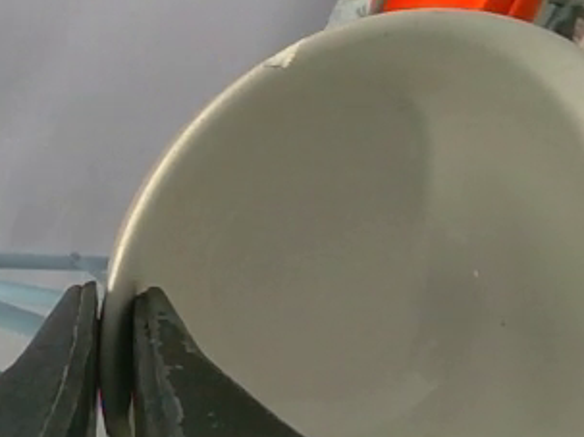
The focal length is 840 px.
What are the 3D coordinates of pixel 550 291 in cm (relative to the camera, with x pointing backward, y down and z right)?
(-18.1, 1.5, 5.0)

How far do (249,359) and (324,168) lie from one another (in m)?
0.043

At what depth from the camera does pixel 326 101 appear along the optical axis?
0.164 m

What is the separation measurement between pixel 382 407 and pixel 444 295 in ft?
0.090

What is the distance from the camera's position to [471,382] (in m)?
0.187

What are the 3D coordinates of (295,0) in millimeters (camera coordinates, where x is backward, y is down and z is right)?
(-820, -212, 1)

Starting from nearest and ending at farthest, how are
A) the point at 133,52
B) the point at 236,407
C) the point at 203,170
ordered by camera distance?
1. the point at 236,407
2. the point at 203,170
3. the point at 133,52

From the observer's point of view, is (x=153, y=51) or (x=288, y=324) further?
(x=153, y=51)

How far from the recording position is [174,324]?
0.117 m

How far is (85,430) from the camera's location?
3.12 inches

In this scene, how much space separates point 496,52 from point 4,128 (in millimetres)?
664

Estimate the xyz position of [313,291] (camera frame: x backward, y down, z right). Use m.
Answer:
(-0.183, 0.016, 0.004)

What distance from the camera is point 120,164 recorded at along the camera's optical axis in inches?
31.44

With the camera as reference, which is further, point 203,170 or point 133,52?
point 133,52

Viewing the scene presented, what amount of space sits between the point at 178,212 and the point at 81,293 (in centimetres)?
3.0

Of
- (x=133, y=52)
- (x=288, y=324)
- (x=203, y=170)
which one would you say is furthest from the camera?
(x=133, y=52)

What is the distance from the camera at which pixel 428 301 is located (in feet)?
0.618

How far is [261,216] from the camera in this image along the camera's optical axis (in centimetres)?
17.3

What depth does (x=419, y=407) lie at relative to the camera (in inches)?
7.44

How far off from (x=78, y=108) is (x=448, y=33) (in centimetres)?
65.9

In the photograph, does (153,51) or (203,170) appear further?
(153,51)

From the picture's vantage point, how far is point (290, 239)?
17.8 centimetres
